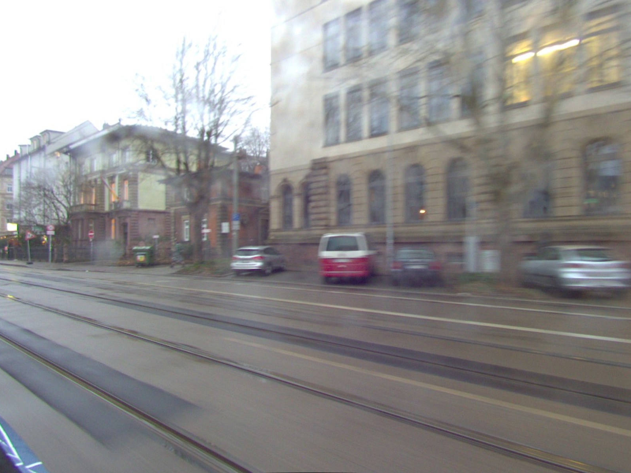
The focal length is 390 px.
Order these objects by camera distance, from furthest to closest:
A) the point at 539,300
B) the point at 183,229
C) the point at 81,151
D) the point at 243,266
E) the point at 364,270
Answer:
the point at 81,151 → the point at 183,229 → the point at 243,266 → the point at 364,270 → the point at 539,300

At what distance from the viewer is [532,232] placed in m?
16.5

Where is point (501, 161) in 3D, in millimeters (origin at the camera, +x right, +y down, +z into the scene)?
(5743, -2263, 12191)

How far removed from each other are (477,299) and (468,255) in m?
6.48

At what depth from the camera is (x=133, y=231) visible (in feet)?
130

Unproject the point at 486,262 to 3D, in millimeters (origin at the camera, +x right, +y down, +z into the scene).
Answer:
(7409, 1081, 17082)

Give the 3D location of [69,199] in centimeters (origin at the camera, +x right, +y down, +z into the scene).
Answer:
(-2601, -382, 4143)

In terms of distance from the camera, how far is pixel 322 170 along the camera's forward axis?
23.7 meters

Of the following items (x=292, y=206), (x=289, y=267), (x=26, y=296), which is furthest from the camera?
(x=292, y=206)

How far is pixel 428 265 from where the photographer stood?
13353 mm

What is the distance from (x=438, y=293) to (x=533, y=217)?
7489 mm

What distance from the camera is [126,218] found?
1573 inches

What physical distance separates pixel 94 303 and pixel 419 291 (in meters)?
9.56

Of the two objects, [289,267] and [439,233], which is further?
[289,267]

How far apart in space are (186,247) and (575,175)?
982 inches

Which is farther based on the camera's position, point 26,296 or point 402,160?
point 402,160

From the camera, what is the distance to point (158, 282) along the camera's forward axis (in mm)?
17074

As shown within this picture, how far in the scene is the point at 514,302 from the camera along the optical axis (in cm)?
1138

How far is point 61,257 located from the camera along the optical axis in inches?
1462

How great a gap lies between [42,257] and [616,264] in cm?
4536

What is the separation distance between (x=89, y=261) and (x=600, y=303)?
127 ft

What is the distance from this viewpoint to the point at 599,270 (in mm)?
10433

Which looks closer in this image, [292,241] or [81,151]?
[292,241]
